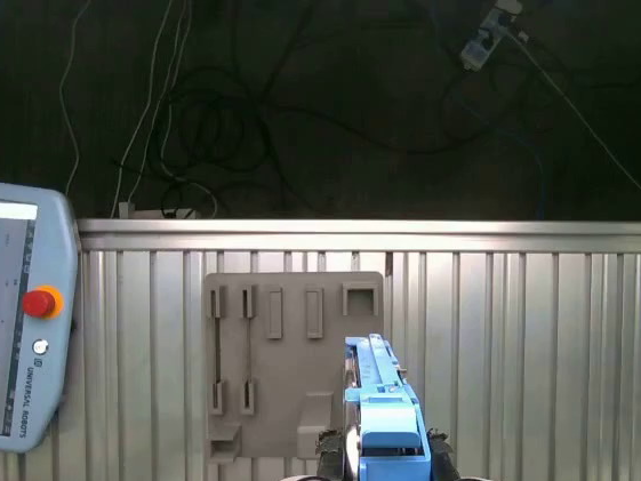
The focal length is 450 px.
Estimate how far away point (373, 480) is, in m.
0.13
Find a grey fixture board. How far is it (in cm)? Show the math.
Position in the image: (296, 366)
Endpoints: (293, 273), (296, 457)
Size in the image = √((296 - 293)² + (457 - 273)²) = 184 px
True size ≈ 21.6 cm
Depth = focal length × true size / size in the image = 450 × 21.6 / 184 = 52.8 cm
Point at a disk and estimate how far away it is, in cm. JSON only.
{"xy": [381, 429], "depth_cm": 13.7}
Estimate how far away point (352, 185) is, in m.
1.35
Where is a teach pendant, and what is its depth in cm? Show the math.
Position in the image: (21, 321)
Endpoints: (32, 187), (32, 447)
Size in the image = 447 - 187 = 260 px
True size ≈ 28.6 cm
Depth = focal length × true size / size in the image = 450 × 28.6 / 260 = 49.5 cm
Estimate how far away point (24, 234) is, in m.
0.49
